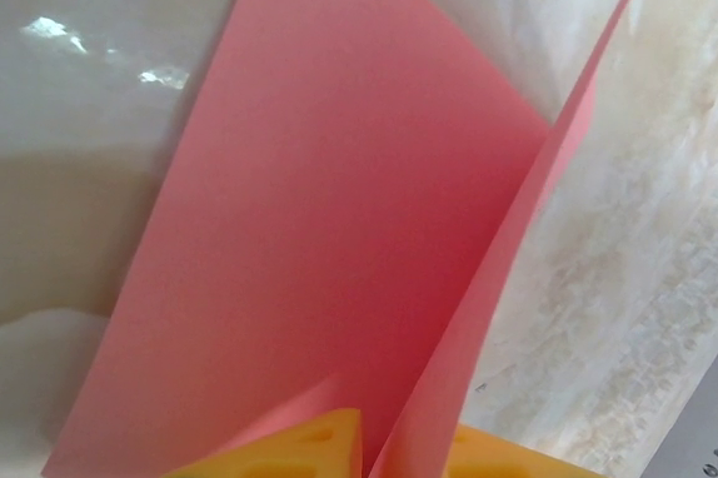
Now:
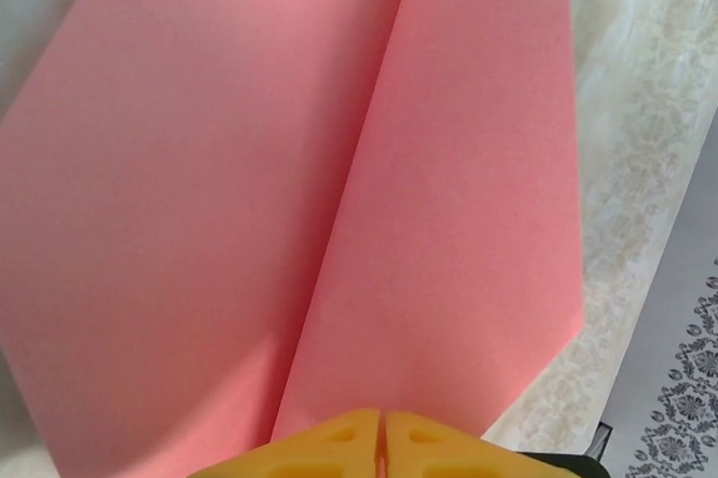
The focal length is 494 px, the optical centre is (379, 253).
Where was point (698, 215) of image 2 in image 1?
out of view
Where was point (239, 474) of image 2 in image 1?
on the gripper
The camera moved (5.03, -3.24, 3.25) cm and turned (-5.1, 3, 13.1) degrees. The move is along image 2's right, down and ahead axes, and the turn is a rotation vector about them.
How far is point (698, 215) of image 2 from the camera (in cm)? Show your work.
In image 1: out of view, so can't triangulate
Depth by eye ≈ 53.8 cm
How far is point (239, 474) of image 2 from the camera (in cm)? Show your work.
In image 1: it moves with the camera, so can't triangulate
Depth by eye ≈ 6.5 cm
